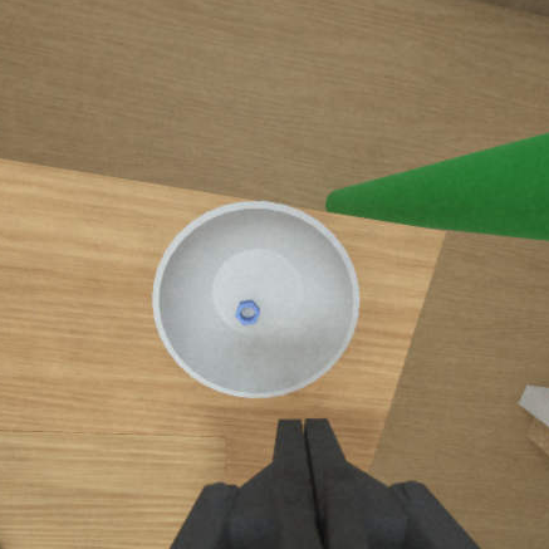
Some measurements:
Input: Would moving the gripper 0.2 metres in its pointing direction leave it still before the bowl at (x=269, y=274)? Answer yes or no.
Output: no
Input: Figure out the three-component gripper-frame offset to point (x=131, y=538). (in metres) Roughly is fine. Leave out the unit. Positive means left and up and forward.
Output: [+0.12, -0.19, +0.09]
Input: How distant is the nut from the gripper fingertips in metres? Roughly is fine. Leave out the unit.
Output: 0.09
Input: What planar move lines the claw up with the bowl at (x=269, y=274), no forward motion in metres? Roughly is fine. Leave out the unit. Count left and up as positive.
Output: [+0.01, +0.03]
